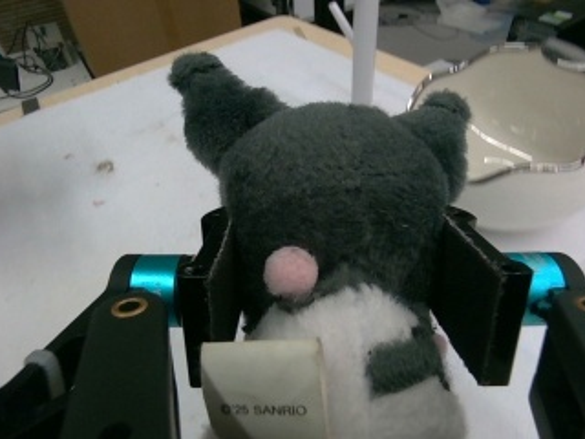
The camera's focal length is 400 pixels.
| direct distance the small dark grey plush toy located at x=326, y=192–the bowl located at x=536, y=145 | 11.3 inches. |
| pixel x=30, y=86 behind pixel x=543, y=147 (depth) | 61.3 inches. |
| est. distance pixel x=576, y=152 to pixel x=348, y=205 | 10.6 inches. |
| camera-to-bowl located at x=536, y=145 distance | 11.5 inches. |
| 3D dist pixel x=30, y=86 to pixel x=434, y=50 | 76.4 inches. |
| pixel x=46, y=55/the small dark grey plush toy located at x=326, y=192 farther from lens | Pixel x=46, y=55. |
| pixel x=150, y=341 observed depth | 2.3 inches. |
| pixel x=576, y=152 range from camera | 10.4 inches. |
